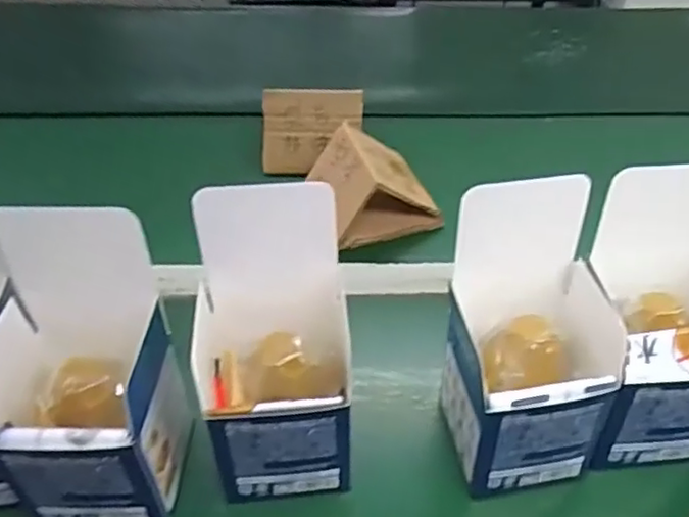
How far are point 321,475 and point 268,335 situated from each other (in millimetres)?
94

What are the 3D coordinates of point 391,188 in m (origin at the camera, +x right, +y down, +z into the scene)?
(0.042, -0.062, 0.585)

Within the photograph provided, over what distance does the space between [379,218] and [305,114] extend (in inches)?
5.87

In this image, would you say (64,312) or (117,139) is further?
(117,139)

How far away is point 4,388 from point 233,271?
0.14 m

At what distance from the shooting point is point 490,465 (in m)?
0.41

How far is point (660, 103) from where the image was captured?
82.7 cm

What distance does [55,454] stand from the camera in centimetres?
37.2

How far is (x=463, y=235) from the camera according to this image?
15.27 inches

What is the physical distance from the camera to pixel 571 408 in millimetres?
376

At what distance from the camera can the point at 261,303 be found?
0.42m

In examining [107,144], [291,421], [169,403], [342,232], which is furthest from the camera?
[107,144]

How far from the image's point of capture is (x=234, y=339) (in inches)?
16.55

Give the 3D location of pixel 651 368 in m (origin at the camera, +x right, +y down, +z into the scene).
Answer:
(0.193, 0.069, 0.405)

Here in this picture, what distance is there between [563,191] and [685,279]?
0.396ft

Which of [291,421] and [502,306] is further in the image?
[502,306]

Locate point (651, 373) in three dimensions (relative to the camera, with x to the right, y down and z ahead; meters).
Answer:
(0.193, 0.072, 0.405)

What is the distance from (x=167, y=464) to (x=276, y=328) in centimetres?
10.6

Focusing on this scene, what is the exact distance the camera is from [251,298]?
415 millimetres

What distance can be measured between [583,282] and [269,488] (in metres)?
0.24

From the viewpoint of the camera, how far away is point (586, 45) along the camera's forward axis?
35.26 inches

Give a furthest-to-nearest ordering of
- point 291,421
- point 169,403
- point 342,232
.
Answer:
point 342,232
point 169,403
point 291,421

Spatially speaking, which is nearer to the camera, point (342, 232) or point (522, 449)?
point (522, 449)
